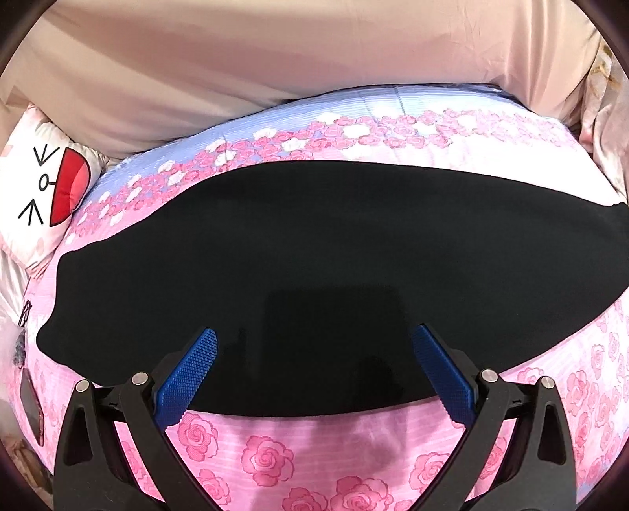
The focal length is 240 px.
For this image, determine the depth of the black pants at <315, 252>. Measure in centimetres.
Around 20.3 centimetres.
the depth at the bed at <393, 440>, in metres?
Around 0.107 metres.
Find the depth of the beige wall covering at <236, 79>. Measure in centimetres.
Around 31.9 centimetres.
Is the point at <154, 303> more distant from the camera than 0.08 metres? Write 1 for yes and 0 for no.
1
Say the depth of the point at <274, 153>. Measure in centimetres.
Around 31.4 centimetres.
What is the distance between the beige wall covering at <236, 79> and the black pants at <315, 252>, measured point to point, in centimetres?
Around 35.2 centimetres.
